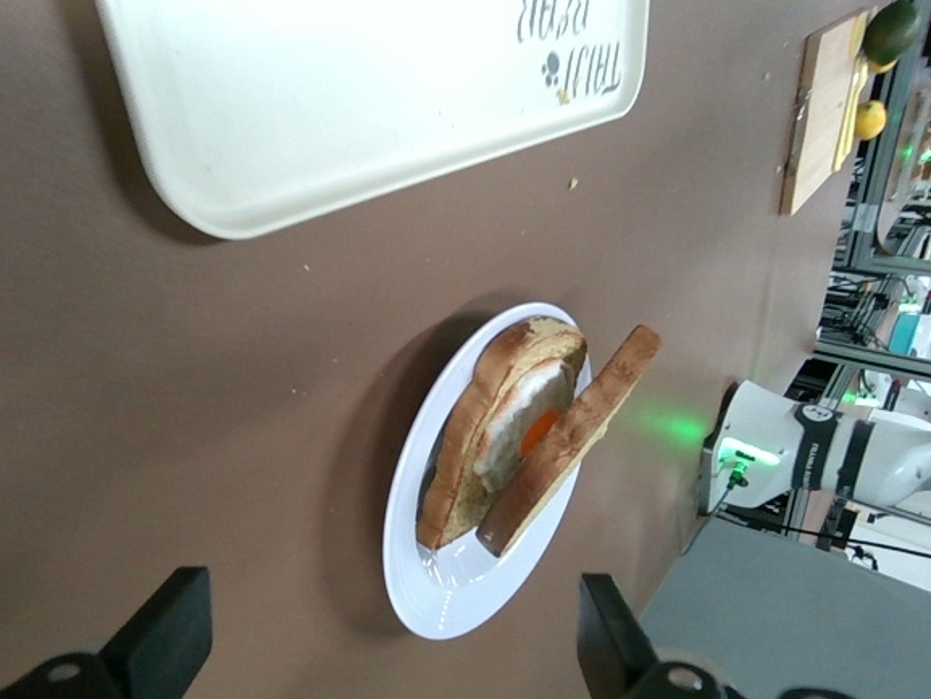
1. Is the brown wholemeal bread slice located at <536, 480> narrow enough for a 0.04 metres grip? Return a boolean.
True
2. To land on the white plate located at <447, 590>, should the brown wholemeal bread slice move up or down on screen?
Down.
